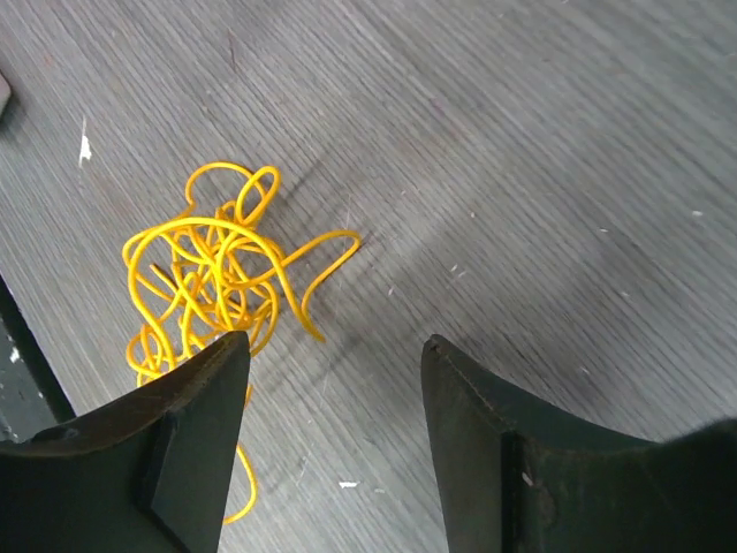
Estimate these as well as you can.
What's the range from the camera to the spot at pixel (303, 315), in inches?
Its depth is about 6.8 in.

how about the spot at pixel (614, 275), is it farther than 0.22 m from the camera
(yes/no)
No.

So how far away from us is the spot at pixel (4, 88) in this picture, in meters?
Its depth is about 0.243 m.

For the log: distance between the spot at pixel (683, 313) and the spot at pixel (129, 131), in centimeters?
Somewhere around 21.6 cm.

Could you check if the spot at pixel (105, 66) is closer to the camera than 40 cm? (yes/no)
Yes.

